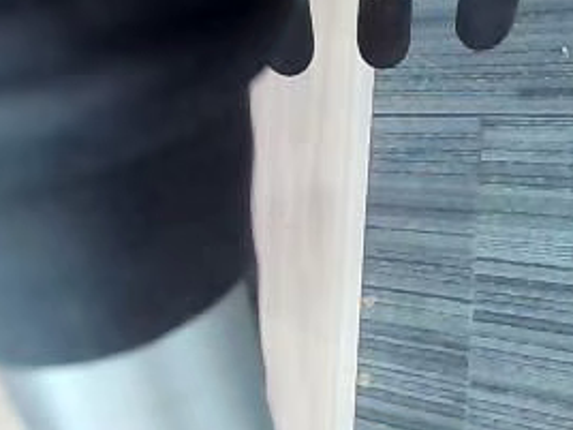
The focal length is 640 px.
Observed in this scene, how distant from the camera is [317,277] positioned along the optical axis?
0.67 meters

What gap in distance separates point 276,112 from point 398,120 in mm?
128

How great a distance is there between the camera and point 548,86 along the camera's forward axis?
0.60 metres

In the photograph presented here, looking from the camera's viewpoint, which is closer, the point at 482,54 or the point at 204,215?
the point at 204,215

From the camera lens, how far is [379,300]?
0.69m

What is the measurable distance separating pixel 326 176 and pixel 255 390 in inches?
23.46

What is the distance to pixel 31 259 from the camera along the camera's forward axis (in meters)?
0.05

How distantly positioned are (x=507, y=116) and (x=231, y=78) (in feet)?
2.00

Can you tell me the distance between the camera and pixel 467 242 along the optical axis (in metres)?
0.65

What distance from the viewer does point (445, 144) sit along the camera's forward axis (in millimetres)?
651

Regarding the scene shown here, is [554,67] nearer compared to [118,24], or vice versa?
[118,24]

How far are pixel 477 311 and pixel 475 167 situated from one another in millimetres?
143

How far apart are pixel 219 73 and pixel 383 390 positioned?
67.6cm

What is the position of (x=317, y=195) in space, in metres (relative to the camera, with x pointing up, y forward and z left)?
(0.020, 0.665, -0.032)

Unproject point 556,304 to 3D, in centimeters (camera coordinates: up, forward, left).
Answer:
(-8.5, 60.6, -25.5)

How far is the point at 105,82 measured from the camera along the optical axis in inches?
2.01

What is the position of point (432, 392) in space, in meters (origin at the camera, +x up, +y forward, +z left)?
(-0.183, 0.668, -0.151)

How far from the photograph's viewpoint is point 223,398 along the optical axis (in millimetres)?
65

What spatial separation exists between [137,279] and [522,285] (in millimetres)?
615

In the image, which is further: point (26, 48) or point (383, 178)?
point (383, 178)

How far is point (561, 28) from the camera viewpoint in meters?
0.59
